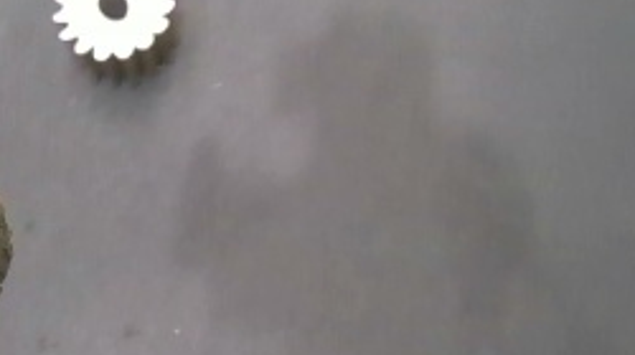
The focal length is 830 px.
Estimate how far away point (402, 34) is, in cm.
32.5
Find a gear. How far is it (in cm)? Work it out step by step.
Pixel: (118, 3)
Endpoints: (60, 11), (171, 18)
Size in pixels = sqrt((171 - 60)^2 + (18 - 11)^2) = 111 px
Physical size ≈ 4.2 cm
Distance from the camera = focal length * physical size / size in pixels = 830 * 4.2 / 111 = 31.4 cm
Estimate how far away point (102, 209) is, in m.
0.315
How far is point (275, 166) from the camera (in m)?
0.316
